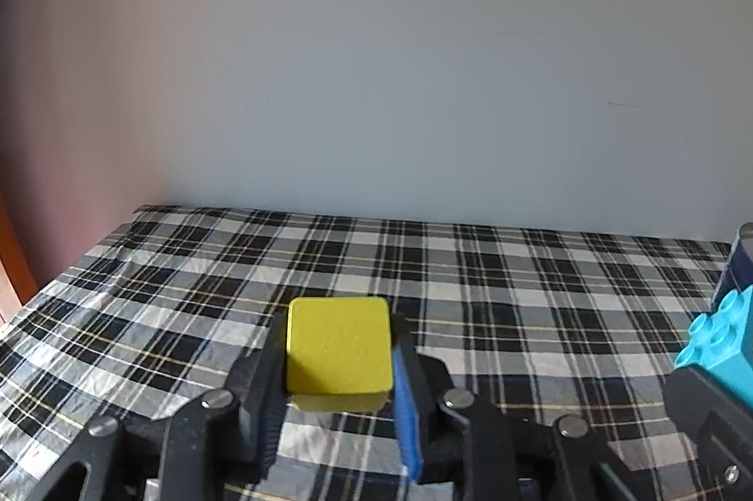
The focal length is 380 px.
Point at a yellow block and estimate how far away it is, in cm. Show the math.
Position in the image: (336, 338)
Endpoints: (287, 354), (390, 354)
Size in the image = 390 - 287 = 103 px
Physical size ~ 2.8 cm
Depth = focal length * physical size / size in the image = 380 * 2.8 / 103 = 10.3 cm
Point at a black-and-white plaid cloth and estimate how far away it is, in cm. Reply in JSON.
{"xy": [552, 323], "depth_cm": 23.2}
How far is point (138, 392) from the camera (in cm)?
19.1
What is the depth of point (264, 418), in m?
0.075
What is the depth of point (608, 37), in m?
0.256
